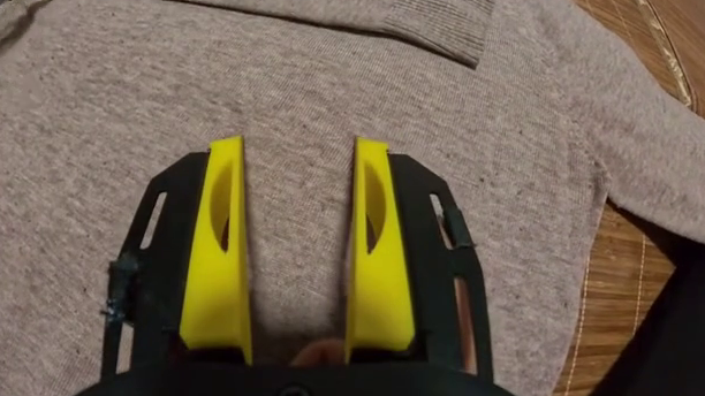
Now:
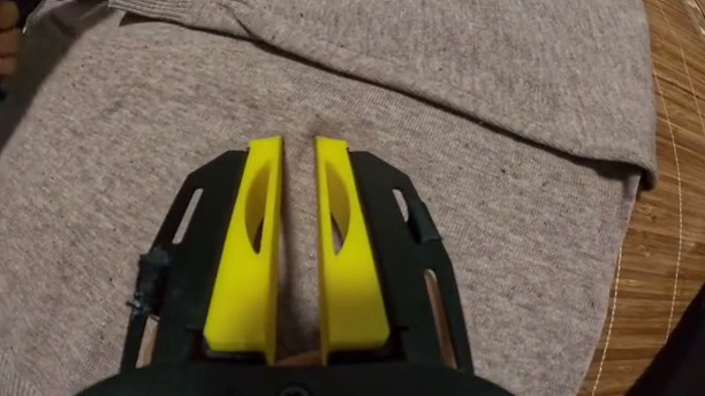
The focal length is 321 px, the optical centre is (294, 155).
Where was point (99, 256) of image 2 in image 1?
[71, 264]
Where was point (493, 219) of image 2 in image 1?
[473, 226]
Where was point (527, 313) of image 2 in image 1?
[505, 314]
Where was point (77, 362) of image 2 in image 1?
[51, 377]
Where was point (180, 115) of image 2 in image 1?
[157, 115]
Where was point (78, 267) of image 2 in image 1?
[48, 276]
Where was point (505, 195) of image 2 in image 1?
[483, 202]
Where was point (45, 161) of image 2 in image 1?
[9, 160]
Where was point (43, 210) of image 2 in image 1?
[7, 212]
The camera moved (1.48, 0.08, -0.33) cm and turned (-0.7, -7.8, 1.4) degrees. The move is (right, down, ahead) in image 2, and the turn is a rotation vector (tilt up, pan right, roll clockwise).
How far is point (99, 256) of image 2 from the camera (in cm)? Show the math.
Same point in image 1: (71, 264)
Lens distortion: too large to triangulate
Depth by eye ≈ 15.8 cm
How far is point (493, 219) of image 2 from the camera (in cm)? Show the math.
Same point in image 1: (473, 226)
Lens distortion: too large to triangulate
Depth by eye ≈ 14.0 cm
